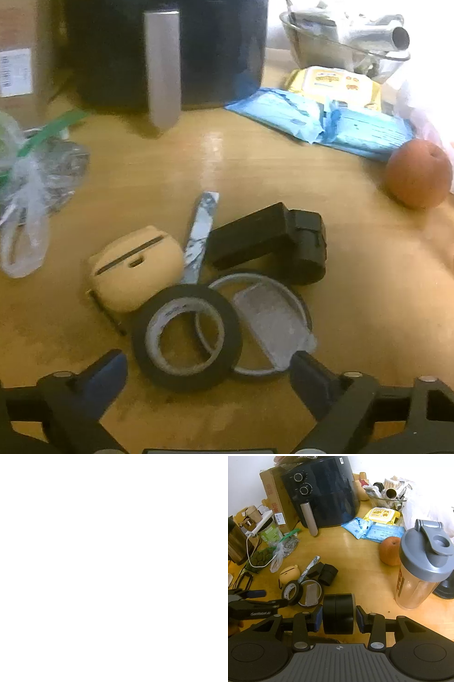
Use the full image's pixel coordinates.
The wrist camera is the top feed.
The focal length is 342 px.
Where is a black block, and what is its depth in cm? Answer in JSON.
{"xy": [267, 241], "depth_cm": 24.2}
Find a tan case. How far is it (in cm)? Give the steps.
Pixel: (132, 271)
Edges: (94, 296), (177, 240)
Size in the image = √((177 − 94)² + (296 − 240)²) = 100 px
Real size ≈ 7.1 cm
Depth = focal length × real size ÷ size in the image = 342 × 7.1 ÷ 100 = 24.3 cm
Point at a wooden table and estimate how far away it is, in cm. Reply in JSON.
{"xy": [372, 303], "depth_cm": 26.4}
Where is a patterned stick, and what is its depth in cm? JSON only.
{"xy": [200, 228], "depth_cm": 28.6}
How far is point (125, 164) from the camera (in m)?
0.34
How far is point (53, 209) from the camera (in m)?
0.30
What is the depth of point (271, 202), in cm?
31.8
